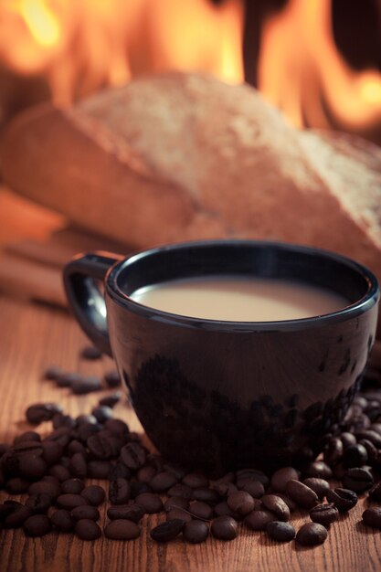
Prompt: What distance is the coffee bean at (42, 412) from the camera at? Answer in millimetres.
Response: About 433 millimetres

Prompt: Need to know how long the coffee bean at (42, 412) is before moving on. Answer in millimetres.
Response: About 12 millimetres

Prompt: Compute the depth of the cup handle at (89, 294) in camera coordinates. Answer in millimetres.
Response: About 438 millimetres

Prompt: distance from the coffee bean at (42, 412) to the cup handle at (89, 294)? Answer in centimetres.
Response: About 4.3 centimetres

